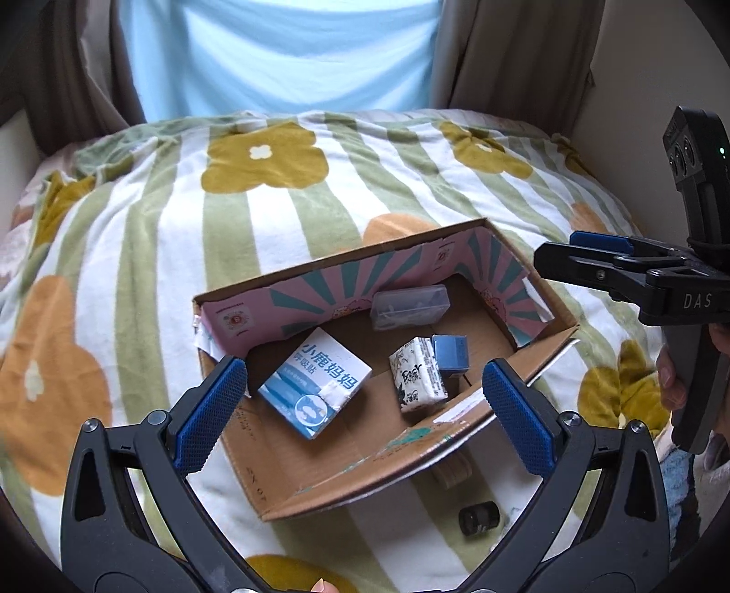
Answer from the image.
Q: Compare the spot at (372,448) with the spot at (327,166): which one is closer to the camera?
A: The spot at (372,448).
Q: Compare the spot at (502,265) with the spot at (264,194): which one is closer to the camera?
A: The spot at (502,265).
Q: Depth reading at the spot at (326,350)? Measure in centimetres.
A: Around 24.9 centimetres.
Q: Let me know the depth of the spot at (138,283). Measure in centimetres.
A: Around 26.0 centimetres.
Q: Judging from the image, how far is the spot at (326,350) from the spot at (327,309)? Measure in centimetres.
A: Around 4.7 centimetres.
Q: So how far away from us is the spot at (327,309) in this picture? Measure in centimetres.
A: Around 28.2 centimetres.
